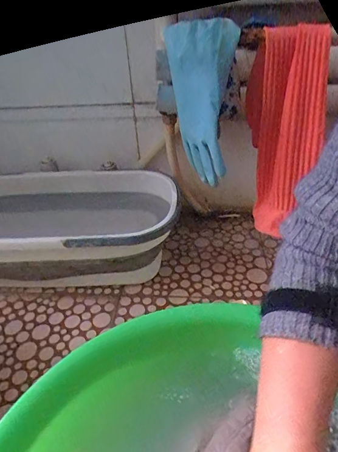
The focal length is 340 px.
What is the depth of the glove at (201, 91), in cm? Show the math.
Edges: (210, 19), (210, 186)
Actual size ≈ 25.6 cm
Size in pixels = 186 - 19 = 167 px
Depth = focal length · actual size / size in pixels = 340 · 25.6 / 167 = 52.1 cm
